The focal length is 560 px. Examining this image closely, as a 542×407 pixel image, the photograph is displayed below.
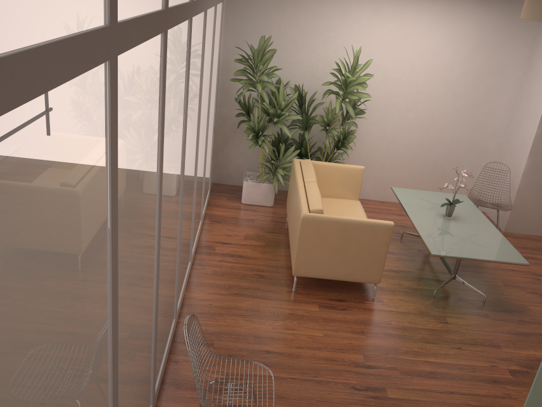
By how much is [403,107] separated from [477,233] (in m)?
2.44

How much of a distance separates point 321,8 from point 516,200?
11.5ft

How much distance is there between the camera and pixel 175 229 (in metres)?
3.92

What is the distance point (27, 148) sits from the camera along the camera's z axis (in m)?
1.17

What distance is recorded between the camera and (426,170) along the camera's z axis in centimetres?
793

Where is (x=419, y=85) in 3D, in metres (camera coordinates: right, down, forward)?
(1.95, -1.53, 7.51)

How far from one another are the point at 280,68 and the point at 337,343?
407 centimetres

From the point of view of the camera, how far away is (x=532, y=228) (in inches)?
295

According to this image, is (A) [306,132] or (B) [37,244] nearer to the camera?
(B) [37,244]

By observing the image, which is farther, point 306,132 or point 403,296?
point 306,132

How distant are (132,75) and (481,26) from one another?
6.29 metres

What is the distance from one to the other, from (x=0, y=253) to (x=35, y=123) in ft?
0.98

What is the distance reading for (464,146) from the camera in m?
7.81

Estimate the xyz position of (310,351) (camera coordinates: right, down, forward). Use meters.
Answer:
(0.32, 1.20, 4.47)

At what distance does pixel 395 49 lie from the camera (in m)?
7.35

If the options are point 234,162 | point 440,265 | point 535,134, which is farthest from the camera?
point 234,162

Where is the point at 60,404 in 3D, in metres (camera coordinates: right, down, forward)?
(-0.60, 0.57, 1.54)

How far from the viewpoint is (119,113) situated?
1958 mm

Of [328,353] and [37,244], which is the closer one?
[37,244]

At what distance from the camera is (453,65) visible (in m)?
7.42

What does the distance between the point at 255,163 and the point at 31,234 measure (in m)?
6.68

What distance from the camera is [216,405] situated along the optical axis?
10.3 feet

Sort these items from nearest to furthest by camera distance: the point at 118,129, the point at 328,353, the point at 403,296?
the point at 118,129 < the point at 328,353 < the point at 403,296
